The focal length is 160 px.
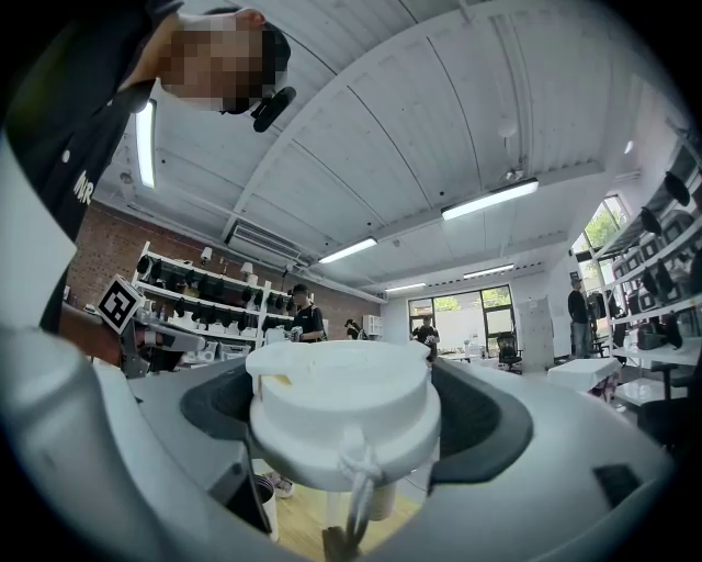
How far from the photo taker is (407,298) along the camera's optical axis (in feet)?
19.166

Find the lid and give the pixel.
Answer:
(342, 408)

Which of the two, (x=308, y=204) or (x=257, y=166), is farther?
(x=308, y=204)

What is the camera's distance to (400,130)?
124.8 centimetres

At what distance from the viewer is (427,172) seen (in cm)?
166.9

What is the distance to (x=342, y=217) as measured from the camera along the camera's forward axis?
2599mm

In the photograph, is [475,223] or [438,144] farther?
[475,223]

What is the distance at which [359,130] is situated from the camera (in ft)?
4.256

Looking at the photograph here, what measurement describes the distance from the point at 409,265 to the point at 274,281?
10.705 ft

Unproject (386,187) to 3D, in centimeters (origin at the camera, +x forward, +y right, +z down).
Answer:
(195.9, 48.8, -115.7)

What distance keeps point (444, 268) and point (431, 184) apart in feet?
8.025

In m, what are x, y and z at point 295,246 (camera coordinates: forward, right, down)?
(3.286, -1.080, -0.632)

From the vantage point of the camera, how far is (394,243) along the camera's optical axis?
316.1 centimetres

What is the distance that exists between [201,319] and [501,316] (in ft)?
23.009

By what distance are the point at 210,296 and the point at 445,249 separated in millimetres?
4454

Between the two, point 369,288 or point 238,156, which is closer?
point 238,156

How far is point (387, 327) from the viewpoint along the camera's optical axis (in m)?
5.982

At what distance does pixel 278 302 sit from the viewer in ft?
9.561
